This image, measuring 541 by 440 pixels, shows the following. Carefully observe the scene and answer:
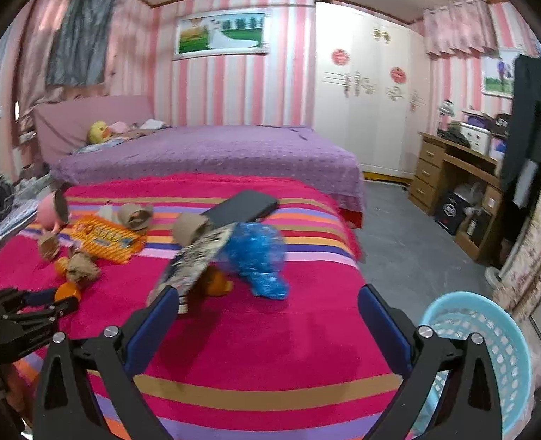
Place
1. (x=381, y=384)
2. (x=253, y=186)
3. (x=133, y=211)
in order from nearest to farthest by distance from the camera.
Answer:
(x=381, y=384), (x=133, y=211), (x=253, y=186)

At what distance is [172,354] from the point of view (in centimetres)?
15.0

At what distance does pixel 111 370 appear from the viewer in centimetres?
4.2

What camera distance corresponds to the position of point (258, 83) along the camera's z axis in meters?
2.456

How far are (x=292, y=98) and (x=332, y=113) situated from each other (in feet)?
2.453

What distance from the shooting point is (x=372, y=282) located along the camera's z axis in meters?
0.939

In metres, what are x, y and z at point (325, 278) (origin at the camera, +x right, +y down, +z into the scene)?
(0.066, 0.069, 0.248)

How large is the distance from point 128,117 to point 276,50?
6.781 feet

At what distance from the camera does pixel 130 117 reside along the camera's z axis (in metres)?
2.053

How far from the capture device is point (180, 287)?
0.152 meters

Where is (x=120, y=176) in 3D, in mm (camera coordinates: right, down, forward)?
(-850, -249, 1002)

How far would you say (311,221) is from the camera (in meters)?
0.363

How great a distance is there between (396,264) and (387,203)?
0.956 m

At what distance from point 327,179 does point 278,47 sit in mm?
2388

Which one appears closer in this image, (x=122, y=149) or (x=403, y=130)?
(x=122, y=149)

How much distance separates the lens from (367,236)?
1307 mm

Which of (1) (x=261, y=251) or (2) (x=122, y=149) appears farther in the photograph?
(2) (x=122, y=149)

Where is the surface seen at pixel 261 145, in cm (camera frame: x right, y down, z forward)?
(-4.6, -39.2, 109.6)

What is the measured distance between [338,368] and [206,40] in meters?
3.330

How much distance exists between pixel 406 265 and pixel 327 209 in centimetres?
95.4

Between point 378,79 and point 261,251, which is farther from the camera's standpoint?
point 378,79

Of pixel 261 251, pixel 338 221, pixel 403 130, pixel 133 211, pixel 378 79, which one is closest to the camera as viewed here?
pixel 261 251

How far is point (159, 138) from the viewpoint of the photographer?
5.146 feet
